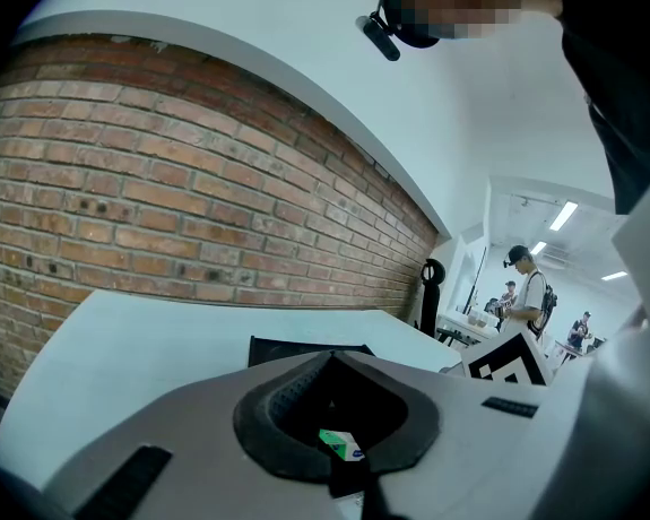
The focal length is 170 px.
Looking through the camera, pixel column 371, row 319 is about 75 centimeters away.
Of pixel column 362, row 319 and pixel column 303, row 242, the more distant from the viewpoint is pixel column 362, row 319.
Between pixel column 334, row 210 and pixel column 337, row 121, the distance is 31 centimeters.
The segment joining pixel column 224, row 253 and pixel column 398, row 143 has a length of 73 centimeters.
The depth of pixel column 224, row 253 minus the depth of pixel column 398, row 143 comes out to -11 centimeters.
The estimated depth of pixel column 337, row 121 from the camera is 48 centimeters.
